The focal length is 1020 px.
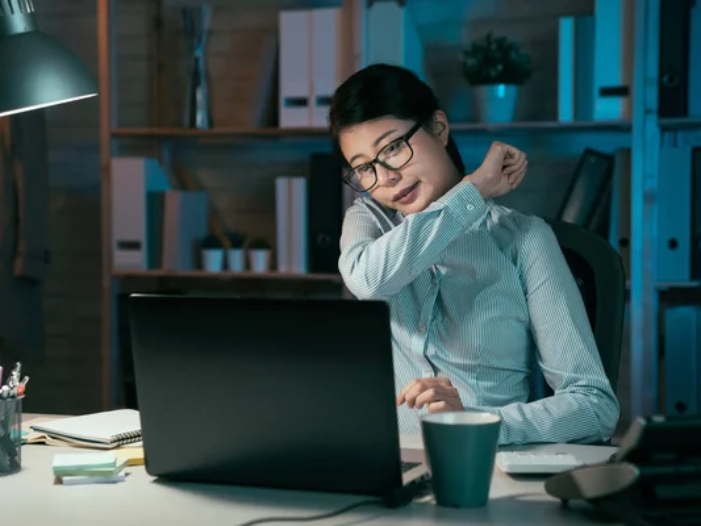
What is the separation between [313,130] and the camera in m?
3.16

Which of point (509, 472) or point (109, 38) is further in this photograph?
point (109, 38)

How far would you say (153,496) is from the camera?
3.84ft

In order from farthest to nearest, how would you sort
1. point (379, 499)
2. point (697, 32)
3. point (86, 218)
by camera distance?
point (86, 218) → point (697, 32) → point (379, 499)

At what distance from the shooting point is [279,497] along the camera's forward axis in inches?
45.3

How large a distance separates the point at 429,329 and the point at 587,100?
146cm

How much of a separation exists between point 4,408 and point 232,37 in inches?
97.8

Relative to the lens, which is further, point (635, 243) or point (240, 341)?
point (635, 243)

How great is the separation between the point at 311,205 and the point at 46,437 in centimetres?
173

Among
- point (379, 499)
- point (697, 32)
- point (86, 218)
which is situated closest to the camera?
point (379, 499)

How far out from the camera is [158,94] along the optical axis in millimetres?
3653

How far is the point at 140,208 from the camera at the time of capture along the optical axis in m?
3.24

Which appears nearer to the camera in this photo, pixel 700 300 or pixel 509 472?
pixel 509 472

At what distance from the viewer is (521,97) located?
333 centimetres

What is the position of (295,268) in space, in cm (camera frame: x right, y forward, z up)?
(-17, 319, -2)

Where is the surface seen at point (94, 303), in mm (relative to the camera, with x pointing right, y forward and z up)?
(-955, 3775, -149)

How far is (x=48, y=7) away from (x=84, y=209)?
0.77m

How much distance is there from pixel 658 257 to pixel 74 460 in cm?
211

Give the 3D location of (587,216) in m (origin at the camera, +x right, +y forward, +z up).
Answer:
(0.69, 2.98, 0.14)

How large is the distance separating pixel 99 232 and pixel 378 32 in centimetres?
136

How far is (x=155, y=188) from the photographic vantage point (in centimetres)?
330

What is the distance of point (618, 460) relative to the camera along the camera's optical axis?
105 cm

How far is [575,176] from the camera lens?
119 inches
